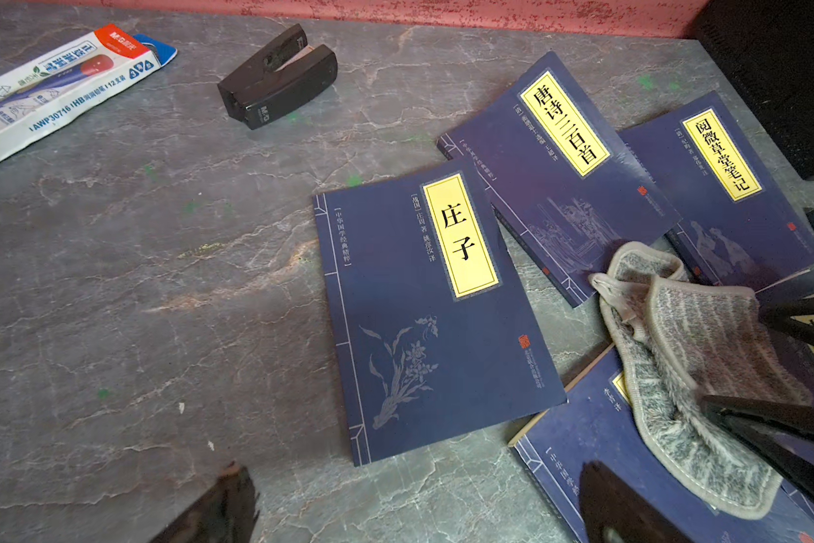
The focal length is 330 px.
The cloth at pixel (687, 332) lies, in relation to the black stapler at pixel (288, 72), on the right side of it in the image.
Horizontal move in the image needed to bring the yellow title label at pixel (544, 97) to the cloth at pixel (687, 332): right.
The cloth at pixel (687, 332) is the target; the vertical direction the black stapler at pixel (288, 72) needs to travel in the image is down.
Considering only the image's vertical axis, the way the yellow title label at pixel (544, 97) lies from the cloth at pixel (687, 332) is up.
